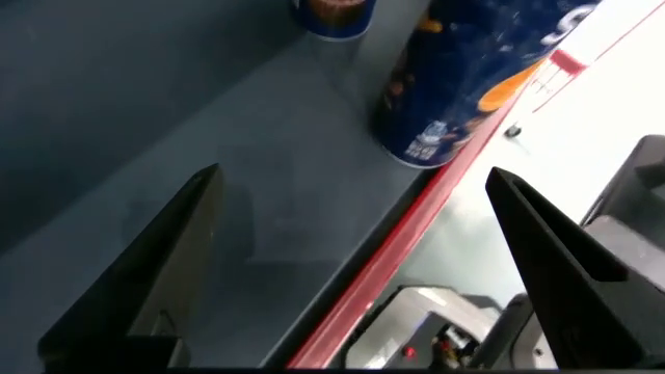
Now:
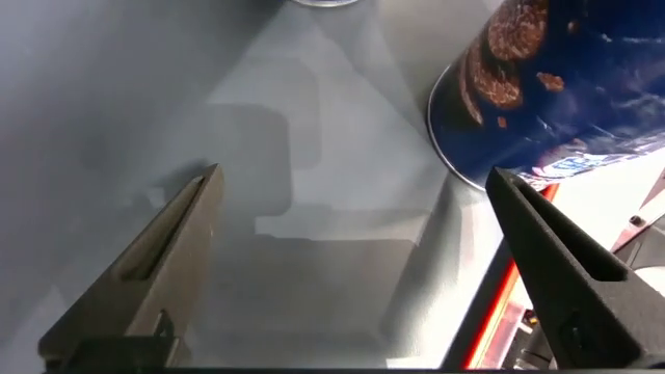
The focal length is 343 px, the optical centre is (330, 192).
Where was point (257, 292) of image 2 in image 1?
[263, 177]
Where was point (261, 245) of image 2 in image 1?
[270, 153]
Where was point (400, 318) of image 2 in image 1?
[347, 207]
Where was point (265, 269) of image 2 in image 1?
[270, 166]
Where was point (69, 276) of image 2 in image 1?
[151, 148]
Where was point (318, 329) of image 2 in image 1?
[296, 204]
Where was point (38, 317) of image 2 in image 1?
[129, 165]
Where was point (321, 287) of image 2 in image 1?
[302, 181]
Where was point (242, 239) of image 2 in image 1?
[259, 148]
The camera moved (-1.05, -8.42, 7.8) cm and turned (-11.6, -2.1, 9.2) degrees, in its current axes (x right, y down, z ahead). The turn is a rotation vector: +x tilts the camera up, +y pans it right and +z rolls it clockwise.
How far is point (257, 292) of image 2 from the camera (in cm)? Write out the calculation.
Match in image 1: (263, 177)
Lens distortion: small
Corrected for the turn = (263, 177) rotated by (11.6, 2.1, -9.2) degrees = (267, 117)
Parallax in y = 117 − 292 = -175 px
Pixels from centre = 117 − 192 = -75 px
Depth = (focal length × move down − pixels from centre × move ahead) / parallax = (343 × (-8.42) − (-75) × 7.8) / (-175) = (-2888.06 − (-585)) / (-175) = -2303.06 / (-175) = 13.2 cm
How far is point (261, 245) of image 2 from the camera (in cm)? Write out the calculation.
Match in image 1: (270, 153)
Lens distortion: small
Corrected for the turn = (270, 153) rotated by (11.6, 2.1, -9.2) degrees = (269, 90)
Parallax in y = 90 − 245 = -155 px
Pixels from centre = 90 − 192 = -102 px
Depth = (focal length × move down − pixels from centre × move ahead) / parallax = (343 × (-8.42) − (-102) × 7.8) / (-155) = (-2888.06 − (-795.6)) / (-155) = -2092.46 / (-155) = 13.5 cm
